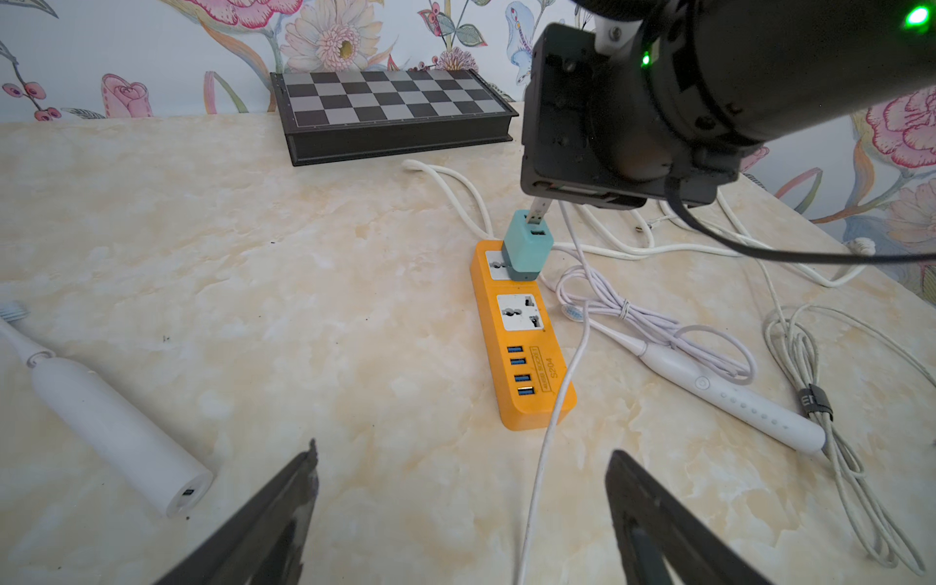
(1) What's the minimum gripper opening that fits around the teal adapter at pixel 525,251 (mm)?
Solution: 41 mm wide.
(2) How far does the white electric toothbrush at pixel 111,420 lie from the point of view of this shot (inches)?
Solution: 7.5 in or so.
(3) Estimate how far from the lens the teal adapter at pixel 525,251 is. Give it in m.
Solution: It's 0.265 m away.
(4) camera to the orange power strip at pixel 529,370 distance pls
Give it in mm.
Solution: The depth is 238 mm.
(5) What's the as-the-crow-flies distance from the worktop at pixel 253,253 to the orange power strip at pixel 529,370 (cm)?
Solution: Just about 26.6 cm.
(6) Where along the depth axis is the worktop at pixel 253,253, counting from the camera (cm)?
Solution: Maybe 30.5 cm.
